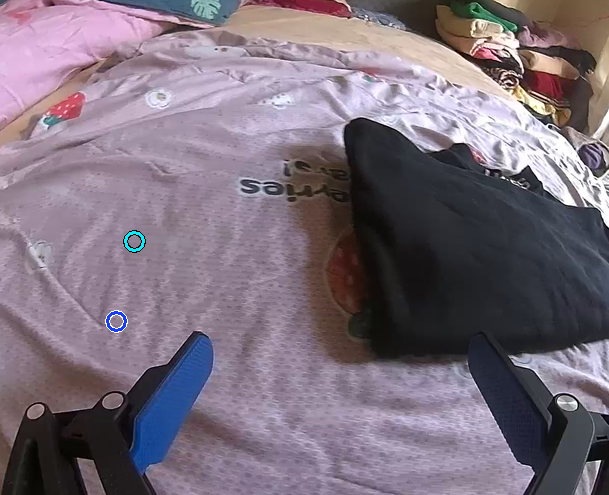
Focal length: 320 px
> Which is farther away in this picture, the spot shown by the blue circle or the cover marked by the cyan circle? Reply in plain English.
That would be the cover marked by the cyan circle.
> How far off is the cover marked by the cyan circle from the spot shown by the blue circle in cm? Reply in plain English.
roughly 6.0 cm
